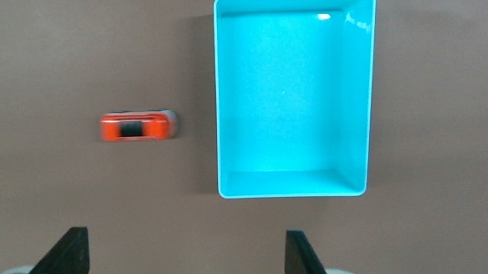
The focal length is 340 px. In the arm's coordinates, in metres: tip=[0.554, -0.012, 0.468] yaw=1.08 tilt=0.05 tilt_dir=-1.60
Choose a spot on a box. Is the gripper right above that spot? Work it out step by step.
Box: at (293, 186)
Spot straight below the gripper: (214, 112)
Offset right in the image ≈ 0.135 m
Offset up in the image ≈ -0.119 m
Image right, in the arm's axes = (cos(yaw), sin(yaw)) = (cos(1.08), sin(1.08)) = (0.471, 0.882)
Image up, in the arm's axes = (-sin(yaw), cos(yaw)) = (-0.882, 0.471)
Move = offset right × image right + offset up × image up = 0.135 × (0.471, 0.882) + (-0.119) × (-0.882, 0.471) = (0.169, 0.063) m
Goal = tip + move = (0.554, -0.012) + (0.169, 0.063) = (0.723, 0.051) m
Distance to move = √(0.169² + 0.063²) = 0.180 m
Lined up (within 0.02 m)? 0.180 ≥ 0.02, so no
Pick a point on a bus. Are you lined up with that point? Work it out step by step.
Bus: at (136, 127)
Spot straight below the gripper: (214, 112)
Offset right in the image ≈ -0.133 m
Offset up in the image ≈ -0.018 m
Image right, in the arm's axes = (cos(yaw), sin(yaw)) = (cos(1.08), sin(1.08)) = (0.471, 0.882)
Image up, in the arm's axes = (-sin(yaw), cos(yaw)) = (-0.882, 0.471)
Move = offset right × image right + offset up × image up = -0.133 × (0.471, 0.882) + (-0.018) × (-0.882, 0.471) = (-0.047, -0.126) m
Goal = tip + move = (0.554, -0.012) + (-0.047, -0.126) = (0.507, -0.138) m
Distance to move = √((-0.047)² + (-0.126)²) = 0.134 m
Lined up (within 0.02 m)? 0.134 ≥ 0.02, so no
